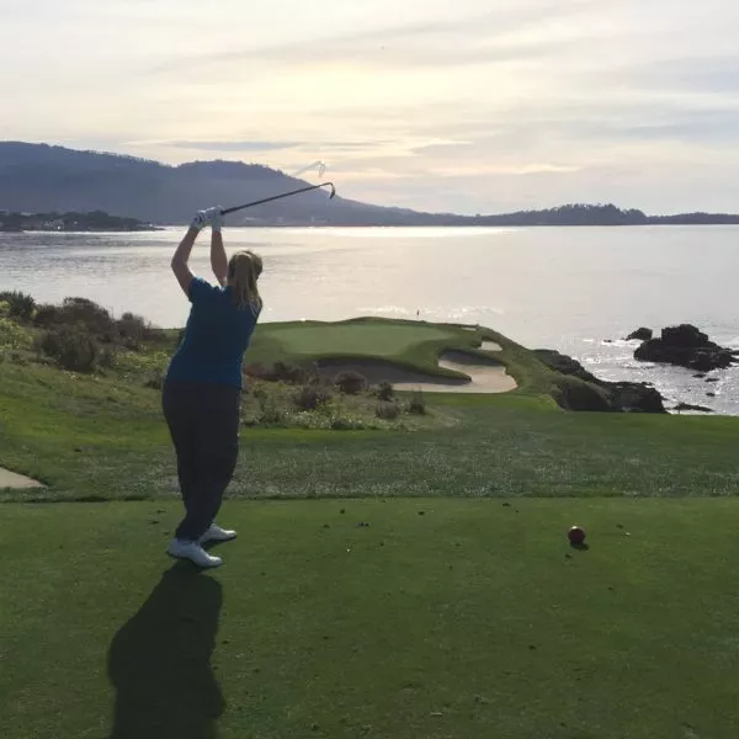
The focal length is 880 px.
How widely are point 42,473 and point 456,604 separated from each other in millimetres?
6696

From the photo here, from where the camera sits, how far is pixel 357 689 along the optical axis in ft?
16.2

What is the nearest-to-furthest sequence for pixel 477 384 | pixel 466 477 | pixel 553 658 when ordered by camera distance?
pixel 553 658
pixel 466 477
pixel 477 384

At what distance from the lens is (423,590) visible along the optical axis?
20.7 ft

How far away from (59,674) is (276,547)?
7.88 ft

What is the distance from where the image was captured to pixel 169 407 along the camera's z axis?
6578mm

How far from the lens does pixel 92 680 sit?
4910 millimetres

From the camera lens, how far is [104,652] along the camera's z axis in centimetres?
526

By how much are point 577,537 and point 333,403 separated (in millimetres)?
16541

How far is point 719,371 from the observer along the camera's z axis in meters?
62.4

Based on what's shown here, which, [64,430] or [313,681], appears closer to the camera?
[313,681]

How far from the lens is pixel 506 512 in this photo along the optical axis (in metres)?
8.42

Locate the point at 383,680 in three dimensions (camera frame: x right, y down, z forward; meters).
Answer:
(0.08, 1.77, 5.04)

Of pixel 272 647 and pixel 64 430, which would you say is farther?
pixel 64 430

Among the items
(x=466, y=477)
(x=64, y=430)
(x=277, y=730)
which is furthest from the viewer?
(x=64, y=430)

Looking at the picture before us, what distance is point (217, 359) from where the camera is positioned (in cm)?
651

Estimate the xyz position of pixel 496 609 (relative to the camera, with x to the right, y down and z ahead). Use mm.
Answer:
(863, 1622, 5984)

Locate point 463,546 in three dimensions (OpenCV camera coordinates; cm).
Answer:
(78, 146, 728)

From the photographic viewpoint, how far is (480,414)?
24.7 meters

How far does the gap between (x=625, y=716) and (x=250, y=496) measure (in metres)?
5.87

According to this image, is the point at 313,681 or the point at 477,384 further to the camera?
the point at 477,384

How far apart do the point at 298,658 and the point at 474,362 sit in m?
35.9

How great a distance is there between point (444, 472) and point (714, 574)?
595 cm
